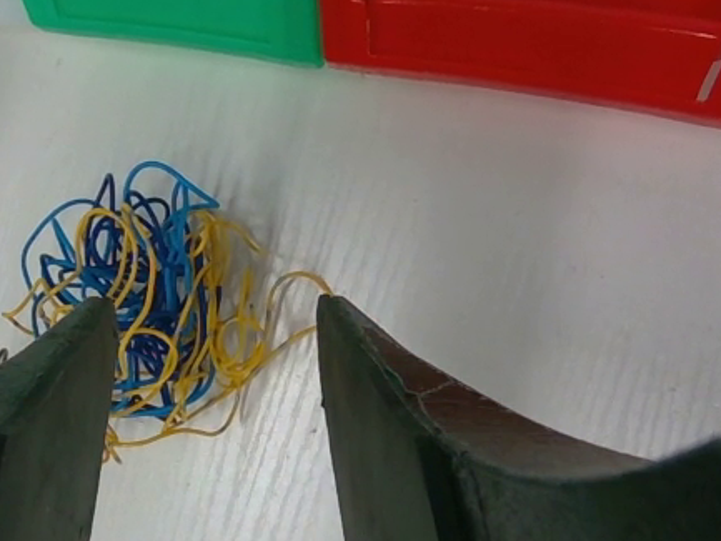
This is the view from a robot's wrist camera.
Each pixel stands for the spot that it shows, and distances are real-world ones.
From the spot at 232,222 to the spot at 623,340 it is 13.4 cm.
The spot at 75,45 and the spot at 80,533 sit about 23.8 cm from each other.
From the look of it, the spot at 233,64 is 26.9 cm from the camera.
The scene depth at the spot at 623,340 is 23.6 cm.
